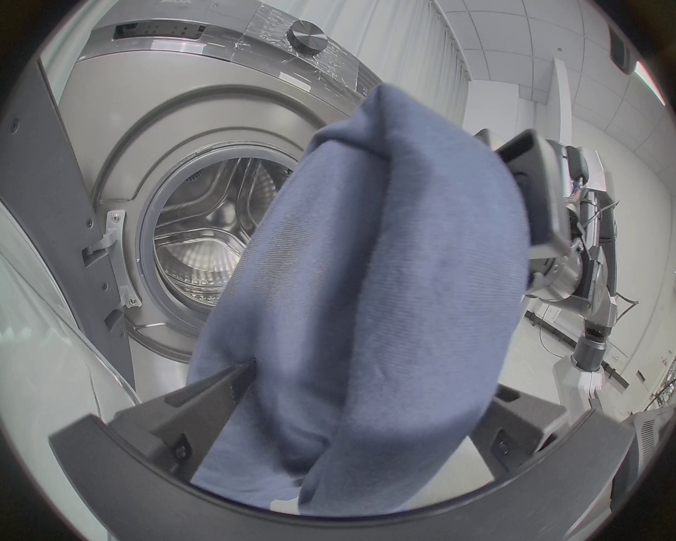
From where the picture was taken, the surface at (x=264, y=180) is about 49.5 cm away.
The picture puts the surface at (x=191, y=208) at a depth of 38.2 cm.
Along the camera's viewing axis, the surface at (x=224, y=218) is 45.5 cm out.
